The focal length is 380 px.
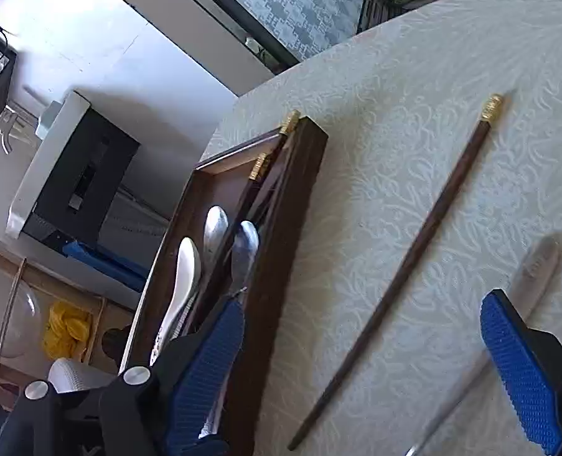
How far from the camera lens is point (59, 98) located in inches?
36.06

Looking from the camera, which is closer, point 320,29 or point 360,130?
point 360,130

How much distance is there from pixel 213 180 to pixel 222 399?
0.810ft

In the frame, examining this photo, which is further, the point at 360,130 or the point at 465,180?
the point at 360,130

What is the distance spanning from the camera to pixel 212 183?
407 mm

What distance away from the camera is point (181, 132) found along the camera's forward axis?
3.075 feet

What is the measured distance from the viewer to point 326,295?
235mm

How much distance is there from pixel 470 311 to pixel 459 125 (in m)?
0.12

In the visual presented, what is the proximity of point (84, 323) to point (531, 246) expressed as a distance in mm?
1342

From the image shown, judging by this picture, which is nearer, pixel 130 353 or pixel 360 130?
pixel 360 130

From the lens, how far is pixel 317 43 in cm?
109.0

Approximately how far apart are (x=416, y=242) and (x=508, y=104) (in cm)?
10.4

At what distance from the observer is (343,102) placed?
320 millimetres

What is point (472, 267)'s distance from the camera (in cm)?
17.0

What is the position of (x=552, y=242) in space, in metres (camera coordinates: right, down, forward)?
(0.121, 0.009, 0.141)

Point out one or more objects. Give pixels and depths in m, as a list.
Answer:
- brown wooden tray (279, 272): 0.262 m

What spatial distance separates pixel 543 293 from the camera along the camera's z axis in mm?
137

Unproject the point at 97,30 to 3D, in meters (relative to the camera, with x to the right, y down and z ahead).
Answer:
(-0.413, -0.394, 0.667)
